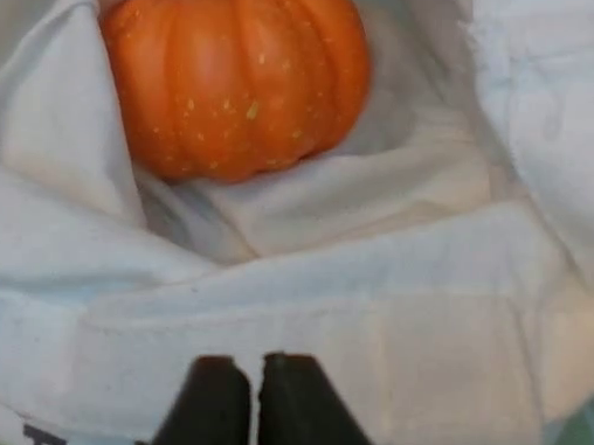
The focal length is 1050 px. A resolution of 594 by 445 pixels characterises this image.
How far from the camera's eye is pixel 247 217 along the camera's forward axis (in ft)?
0.999

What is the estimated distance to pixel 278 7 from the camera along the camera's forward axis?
0.289 metres

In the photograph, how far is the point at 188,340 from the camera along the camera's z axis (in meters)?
0.188

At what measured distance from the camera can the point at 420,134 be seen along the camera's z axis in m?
0.333

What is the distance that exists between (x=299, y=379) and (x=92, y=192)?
156 millimetres

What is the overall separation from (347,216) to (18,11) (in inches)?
4.39

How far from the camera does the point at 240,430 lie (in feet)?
0.319

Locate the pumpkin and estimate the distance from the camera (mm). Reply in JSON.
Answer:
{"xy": [236, 70], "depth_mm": 281}

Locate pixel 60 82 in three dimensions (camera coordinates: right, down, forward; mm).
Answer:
(-61, -36, 269)

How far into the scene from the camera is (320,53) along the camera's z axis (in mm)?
292

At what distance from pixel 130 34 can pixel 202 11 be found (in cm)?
2.1

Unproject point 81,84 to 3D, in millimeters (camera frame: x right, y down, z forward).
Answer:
(-55, -35, 265)

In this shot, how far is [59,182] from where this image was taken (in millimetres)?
258

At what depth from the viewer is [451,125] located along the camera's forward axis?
33.5 centimetres
